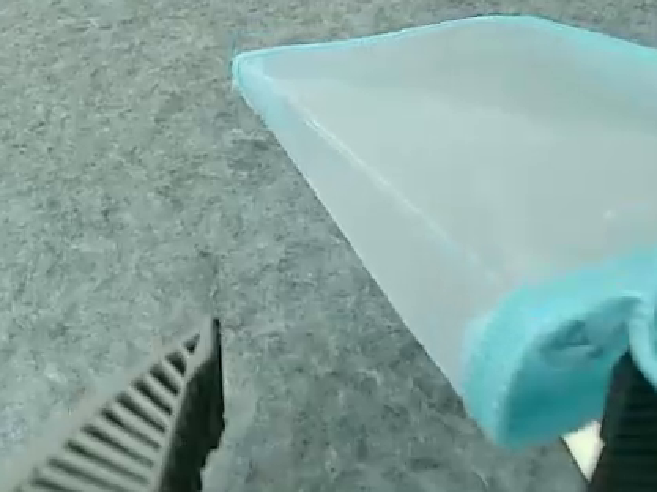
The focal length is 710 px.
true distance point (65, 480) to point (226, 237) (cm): 19.3
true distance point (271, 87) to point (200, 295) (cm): 9.8
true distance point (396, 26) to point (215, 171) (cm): 11.3
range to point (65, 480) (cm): 8.7
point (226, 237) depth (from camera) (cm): 27.6
